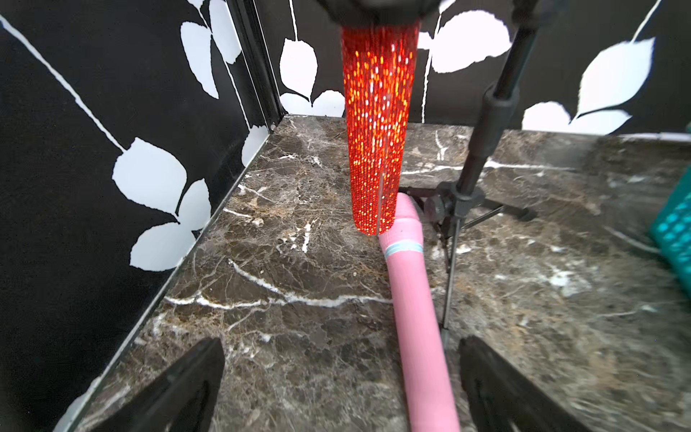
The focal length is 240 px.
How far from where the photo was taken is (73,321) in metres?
0.232

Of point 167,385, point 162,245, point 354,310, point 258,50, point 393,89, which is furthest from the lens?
point 258,50

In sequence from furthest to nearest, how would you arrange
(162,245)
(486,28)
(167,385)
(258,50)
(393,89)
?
1. (258,50)
2. (486,28)
3. (162,245)
4. (393,89)
5. (167,385)

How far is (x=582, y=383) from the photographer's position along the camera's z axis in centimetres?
18.7

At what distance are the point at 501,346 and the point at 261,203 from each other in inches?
11.80

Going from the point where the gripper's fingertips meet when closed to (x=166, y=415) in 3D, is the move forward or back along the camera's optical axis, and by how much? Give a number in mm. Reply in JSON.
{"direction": "back", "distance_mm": 28}

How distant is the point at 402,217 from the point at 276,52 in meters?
0.369

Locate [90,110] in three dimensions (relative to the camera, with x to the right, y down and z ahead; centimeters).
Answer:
(-23.4, -8.8, 22.7)

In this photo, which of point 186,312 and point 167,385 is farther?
point 186,312

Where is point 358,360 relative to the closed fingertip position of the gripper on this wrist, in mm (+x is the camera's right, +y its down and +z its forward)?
(17, 71, 114)

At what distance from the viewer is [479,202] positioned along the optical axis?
218 millimetres

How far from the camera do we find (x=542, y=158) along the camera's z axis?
0.339 meters

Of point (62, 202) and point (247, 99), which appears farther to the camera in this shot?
point (247, 99)

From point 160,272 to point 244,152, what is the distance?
0.226 metres

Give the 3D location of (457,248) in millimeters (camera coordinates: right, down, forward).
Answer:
(131, 40, 266)

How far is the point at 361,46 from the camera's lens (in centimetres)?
11.1

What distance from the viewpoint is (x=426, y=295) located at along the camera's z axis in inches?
8.09

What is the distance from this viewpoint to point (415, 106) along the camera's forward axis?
0.433m

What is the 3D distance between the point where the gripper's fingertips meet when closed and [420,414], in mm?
116

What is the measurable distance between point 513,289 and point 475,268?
0.036 m

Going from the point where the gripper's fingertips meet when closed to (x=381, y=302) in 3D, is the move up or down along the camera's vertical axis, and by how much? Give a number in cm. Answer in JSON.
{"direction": "down", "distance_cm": 3.5}

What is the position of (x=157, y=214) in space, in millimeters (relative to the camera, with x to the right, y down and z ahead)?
(-225, 5, 301)

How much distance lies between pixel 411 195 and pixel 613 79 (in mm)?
355

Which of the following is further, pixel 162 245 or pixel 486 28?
pixel 486 28

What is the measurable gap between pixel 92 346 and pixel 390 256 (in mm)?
317

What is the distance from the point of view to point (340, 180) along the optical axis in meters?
0.347

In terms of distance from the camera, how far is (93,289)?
0.804 feet
